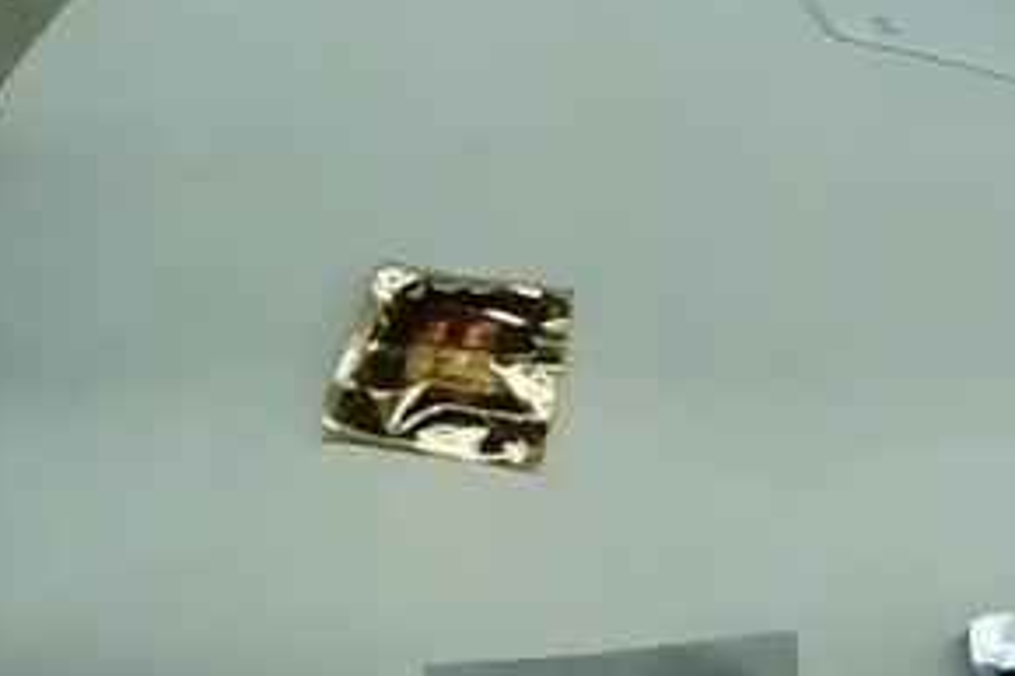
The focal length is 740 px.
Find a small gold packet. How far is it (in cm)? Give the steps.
Pixel: (449, 366)
Edges: (349, 346), (559, 382)
Apparent size = √((559 - 349)² + (382 - 346)²) = 213 px
Physical size ≈ 6.4 cm
Distance from the camera = focal length × physical size / apparent size = 740 × 6.4 / 213 = 22.2 cm
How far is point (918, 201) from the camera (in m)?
0.284
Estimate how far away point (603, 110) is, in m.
0.280
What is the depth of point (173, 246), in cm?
21.9
